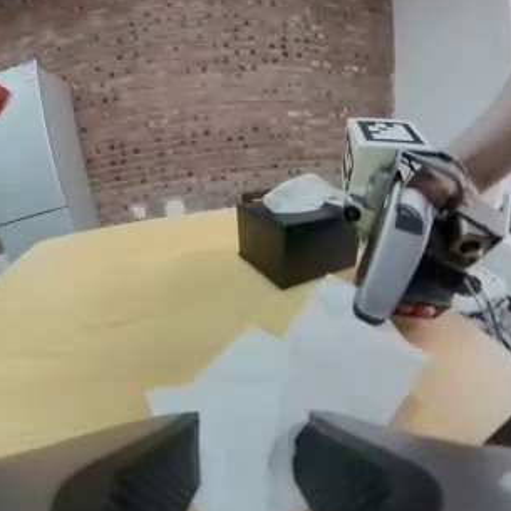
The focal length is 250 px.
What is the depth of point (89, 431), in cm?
13.8
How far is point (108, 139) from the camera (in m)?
1.565
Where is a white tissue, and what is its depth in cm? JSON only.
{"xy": [304, 195], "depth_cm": 26.1}
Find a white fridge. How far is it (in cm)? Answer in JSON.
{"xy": [36, 119], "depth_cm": 95.5}
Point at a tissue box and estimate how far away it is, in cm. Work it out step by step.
Pixel: (292, 248)
Edge pixels: (297, 213), (297, 283)
Apparent size = 283 - 213 = 70 px
Real size ≈ 7.3 cm
Depth = focal length × real size / apparent size = 250 × 7.3 / 70 = 26.1 cm
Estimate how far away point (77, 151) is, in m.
1.446
